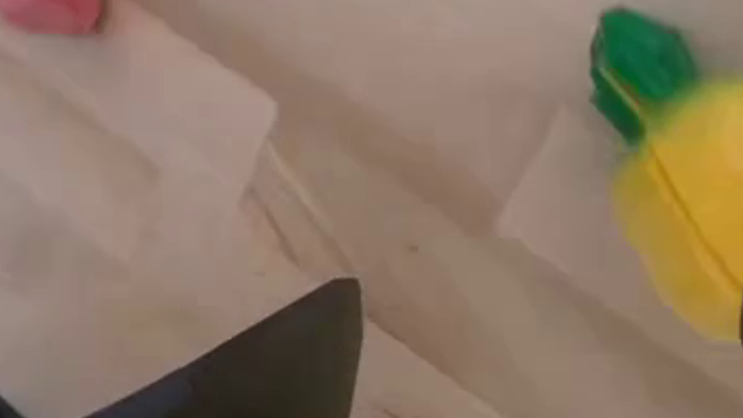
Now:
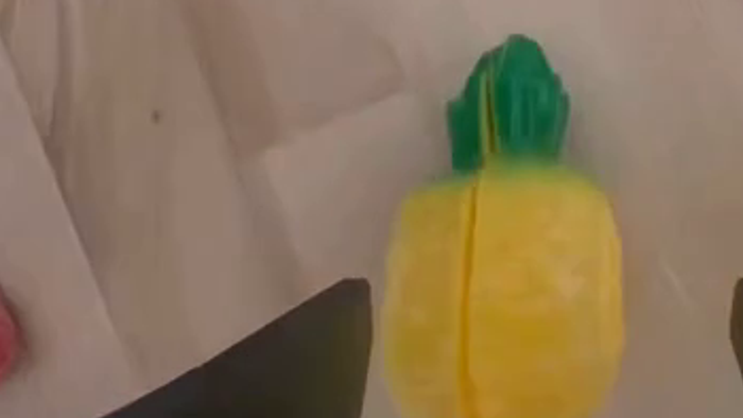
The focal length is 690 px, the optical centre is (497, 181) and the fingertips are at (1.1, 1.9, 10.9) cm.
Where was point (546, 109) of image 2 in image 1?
[661, 51]
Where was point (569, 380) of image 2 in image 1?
out of view
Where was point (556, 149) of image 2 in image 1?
[691, 71]
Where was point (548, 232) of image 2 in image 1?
[723, 140]
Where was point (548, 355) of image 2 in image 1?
out of view
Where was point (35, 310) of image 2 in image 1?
out of view
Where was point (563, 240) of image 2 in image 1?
[741, 138]
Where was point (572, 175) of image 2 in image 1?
[715, 85]
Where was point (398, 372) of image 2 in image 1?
[691, 311]
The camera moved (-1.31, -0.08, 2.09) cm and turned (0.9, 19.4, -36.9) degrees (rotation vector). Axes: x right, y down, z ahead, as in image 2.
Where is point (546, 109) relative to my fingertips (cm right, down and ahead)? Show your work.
Match in image 1: (661, 51)
Lens distortion: small
Corrected for the turn = (661, 51) rotated by (-0.9, -19.4, 36.9) degrees = (479, 114)
Parallax in x = 479 - 546 = -67 px
Pixels from centre = 479 - 497 = -18 px
Depth = (focal length * move right - pixels from centre * move ahead) / parallax = (690 * (-1.31) - (-18) * 2.09) / (-67) = (-903.9 - (-37.62)) / (-67) = -866.28 / (-67) = 12.9 cm
Right of the camera = (x - centre x) * depth / focal length = (546 - 497) * 12.9 / 690 = 0.9 cm
Down from the camera = (y - centre y) * depth / focal length = (109 - 181) * 12.9 / 690 = -1.3 cm
Offset = (right, down, depth) - fingertips = (0.9, -1.3, 12.9) - (1.1, 1.9, 10.9) = (-0.2, -3.2, 2.0) cm
If I closed now, would that point be between the fingertips? no
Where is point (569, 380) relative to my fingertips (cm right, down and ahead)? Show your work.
Match in image 1: out of view, so can't triangulate
Depth ≈ 12.0 cm
Right of the camera = (x - centre x) * depth / focal length = (569 - 497) * 12.0 / 690 = 1.3 cm
Down from the camera = (y - centre y) * depth / focal length = (380 - 181) * 12.0 / 690 = 3.5 cm
Offset = (right, down, depth) - fingertips = (1.3, 3.5, 12.0) - (1.1, 1.9, 10.9) = (0.2, 1.6, 1.1) cm
If I closed now, would that point be between the fingertips? no
